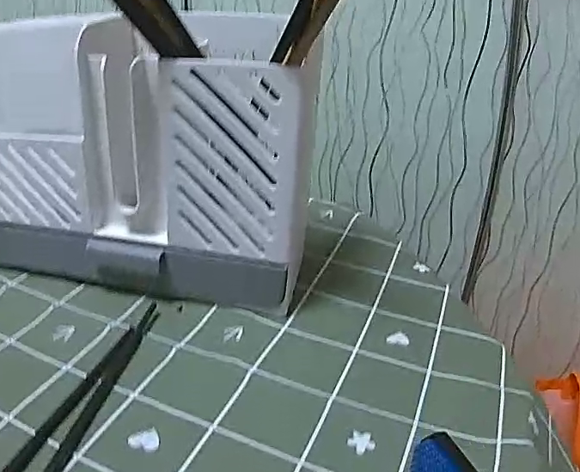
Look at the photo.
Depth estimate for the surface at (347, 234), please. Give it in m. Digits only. 0.466
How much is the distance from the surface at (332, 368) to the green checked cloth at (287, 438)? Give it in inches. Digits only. 2.6
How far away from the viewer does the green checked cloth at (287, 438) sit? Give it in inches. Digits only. 10.0
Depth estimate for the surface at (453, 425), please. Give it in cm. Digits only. 27.0
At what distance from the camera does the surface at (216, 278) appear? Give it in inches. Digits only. 13.3
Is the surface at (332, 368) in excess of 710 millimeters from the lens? no
